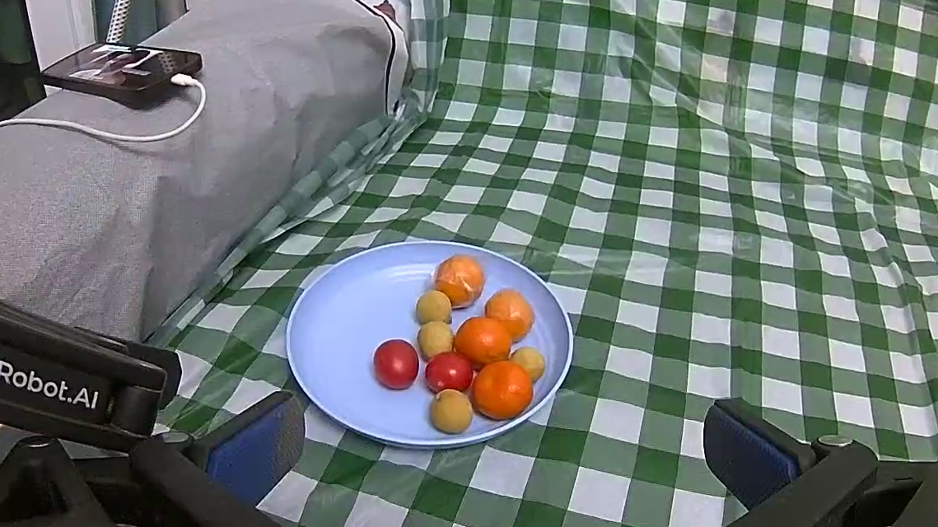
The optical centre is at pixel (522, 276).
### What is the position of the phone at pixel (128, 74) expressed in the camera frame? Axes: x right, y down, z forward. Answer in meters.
(-0.294, -0.142, 0.401)

